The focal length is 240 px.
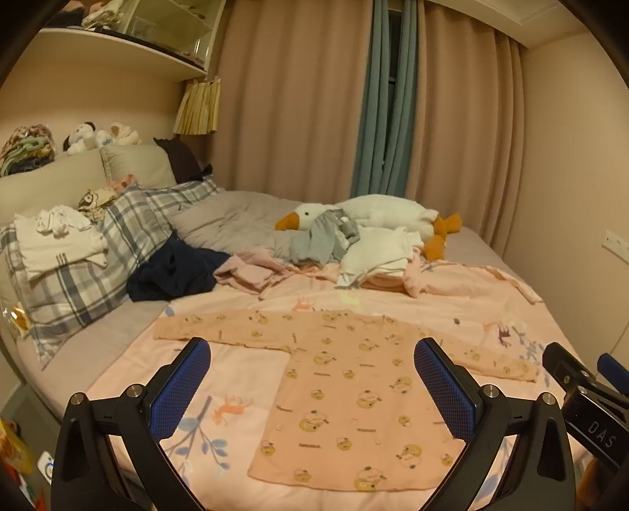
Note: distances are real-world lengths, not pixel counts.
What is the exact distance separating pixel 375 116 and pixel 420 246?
40.05 inches

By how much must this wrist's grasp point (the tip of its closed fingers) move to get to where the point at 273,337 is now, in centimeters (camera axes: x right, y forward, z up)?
(-9.5, 42.4, -12.7)

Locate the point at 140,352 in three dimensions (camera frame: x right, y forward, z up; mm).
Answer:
(-396, 427, -189)

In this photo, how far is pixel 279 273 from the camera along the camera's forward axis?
81.5 cm

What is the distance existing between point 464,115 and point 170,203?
72.52 inches

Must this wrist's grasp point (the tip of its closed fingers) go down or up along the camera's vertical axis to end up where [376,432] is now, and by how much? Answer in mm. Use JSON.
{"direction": "down", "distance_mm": 247}

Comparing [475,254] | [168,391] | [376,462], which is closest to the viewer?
[168,391]

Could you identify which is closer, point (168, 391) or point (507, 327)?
point (168, 391)

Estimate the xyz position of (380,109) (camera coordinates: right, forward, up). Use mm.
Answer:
(425, 1256, 1020)

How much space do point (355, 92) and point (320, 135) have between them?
378 millimetres

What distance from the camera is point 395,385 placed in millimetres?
439

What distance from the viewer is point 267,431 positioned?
0.33 m

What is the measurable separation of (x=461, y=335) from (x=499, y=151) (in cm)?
152.6

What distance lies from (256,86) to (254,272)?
54.70 inches

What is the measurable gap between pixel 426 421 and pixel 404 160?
1479mm

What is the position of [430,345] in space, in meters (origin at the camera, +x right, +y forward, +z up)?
(0.052, 0.097, -0.034)

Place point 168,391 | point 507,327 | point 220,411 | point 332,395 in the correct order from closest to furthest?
point 168,391 → point 220,411 → point 332,395 → point 507,327

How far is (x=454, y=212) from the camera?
4.761ft

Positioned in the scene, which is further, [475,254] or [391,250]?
[475,254]

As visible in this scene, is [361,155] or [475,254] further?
[361,155]

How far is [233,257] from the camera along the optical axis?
2.684 ft

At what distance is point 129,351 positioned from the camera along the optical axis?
1.373 ft

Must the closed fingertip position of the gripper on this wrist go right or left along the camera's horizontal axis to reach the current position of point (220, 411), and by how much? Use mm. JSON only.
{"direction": "left", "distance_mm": 165}

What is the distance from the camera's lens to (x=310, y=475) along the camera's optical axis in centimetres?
26.5

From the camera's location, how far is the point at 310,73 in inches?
47.93

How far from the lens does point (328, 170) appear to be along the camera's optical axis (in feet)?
4.94

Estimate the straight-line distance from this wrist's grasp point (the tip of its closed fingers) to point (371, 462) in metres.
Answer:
0.33
